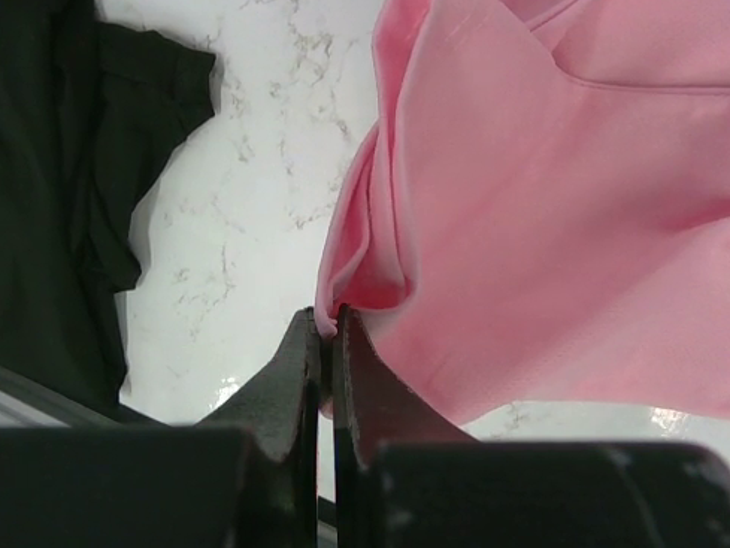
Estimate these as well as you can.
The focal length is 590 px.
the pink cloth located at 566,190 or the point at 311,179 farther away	The point at 311,179.
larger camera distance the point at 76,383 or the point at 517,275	The point at 76,383.
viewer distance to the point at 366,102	9.1 in.
